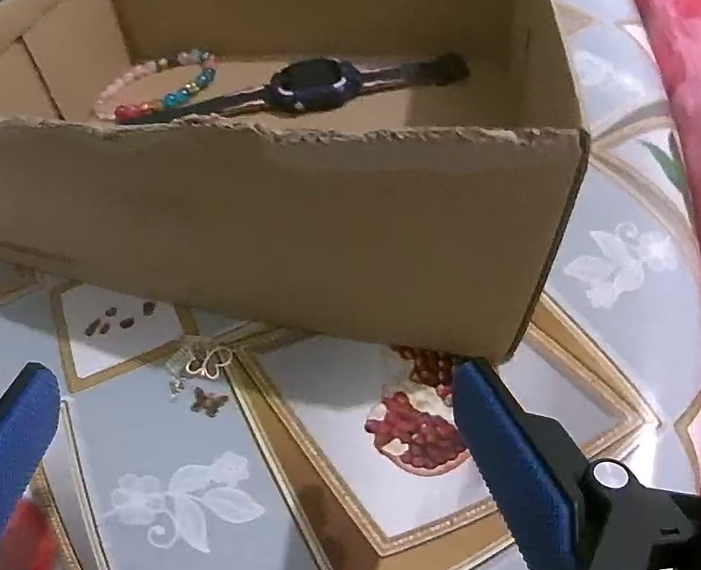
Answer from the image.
Question: What's the distance to the surface at x=247, y=266 from the camera position, in cm? Leave out the unit.
Answer: 16.9

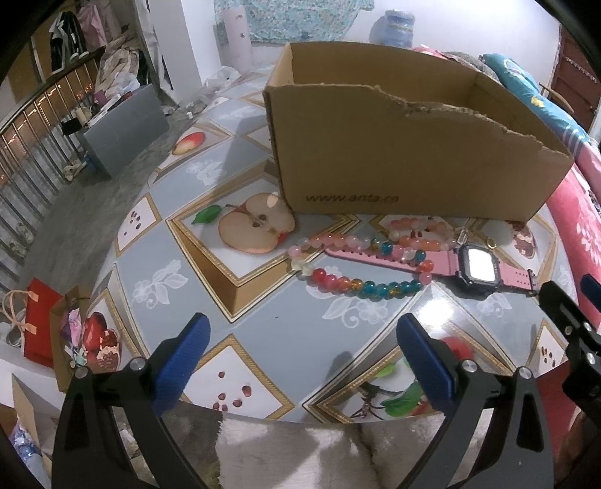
Question: What's the distance to the surface at x=358, y=237 from the camera position, in cm? Leave out the unit.
Answer: 17.9

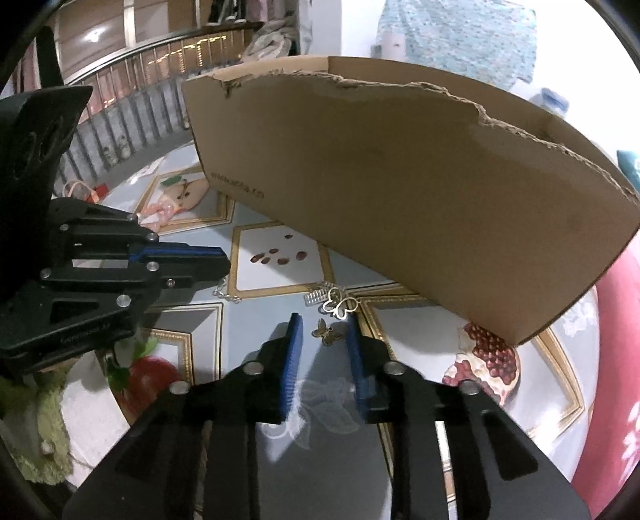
Question: What's the distance to the surface at x=302, y=103 from the camera position, in cm? Leave out the unit.
Answer: 9.0

